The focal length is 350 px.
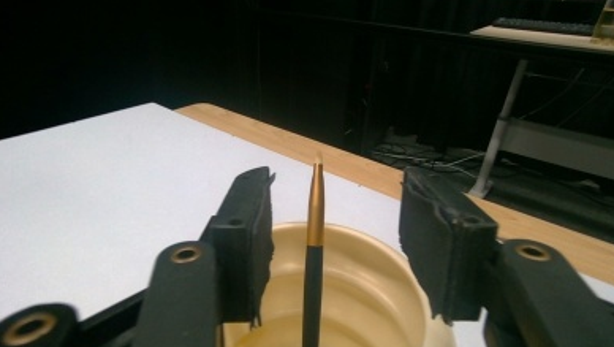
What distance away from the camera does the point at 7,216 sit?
0.304m

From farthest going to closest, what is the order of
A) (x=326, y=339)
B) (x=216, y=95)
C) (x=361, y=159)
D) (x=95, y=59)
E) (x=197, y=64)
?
(x=216, y=95) → (x=197, y=64) → (x=95, y=59) → (x=361, y=159) → (x=326, y=339)

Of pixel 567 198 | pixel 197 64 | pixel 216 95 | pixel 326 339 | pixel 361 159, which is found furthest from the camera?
pixel 567 198

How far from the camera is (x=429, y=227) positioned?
0.079 m

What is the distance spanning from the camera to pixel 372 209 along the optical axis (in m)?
0.342

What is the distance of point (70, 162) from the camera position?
39.1 cm

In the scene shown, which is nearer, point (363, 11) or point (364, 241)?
point (364, 241)

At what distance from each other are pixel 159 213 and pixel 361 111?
1405mm

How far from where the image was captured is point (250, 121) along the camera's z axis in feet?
1.895

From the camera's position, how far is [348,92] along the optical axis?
157.1cm

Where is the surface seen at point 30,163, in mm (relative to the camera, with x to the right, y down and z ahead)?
(-311, -11, 383)

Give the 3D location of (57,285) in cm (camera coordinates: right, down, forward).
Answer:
(-17.6, 8.0, 24.2)

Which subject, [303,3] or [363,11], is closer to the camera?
[303,3]

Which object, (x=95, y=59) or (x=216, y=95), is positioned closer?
(x=95, y=59)

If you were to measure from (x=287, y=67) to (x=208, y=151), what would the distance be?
1207 millimetres

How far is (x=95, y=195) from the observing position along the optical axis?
0.338 m

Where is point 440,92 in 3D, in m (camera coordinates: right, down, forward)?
(0.747, -0.452, 1.918)

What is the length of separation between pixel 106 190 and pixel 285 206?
0.182m

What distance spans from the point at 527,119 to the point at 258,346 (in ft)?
5.618

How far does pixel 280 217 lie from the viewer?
325mm

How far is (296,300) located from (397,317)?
55 mm

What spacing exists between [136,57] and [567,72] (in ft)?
5.262

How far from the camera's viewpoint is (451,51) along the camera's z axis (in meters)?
1.803
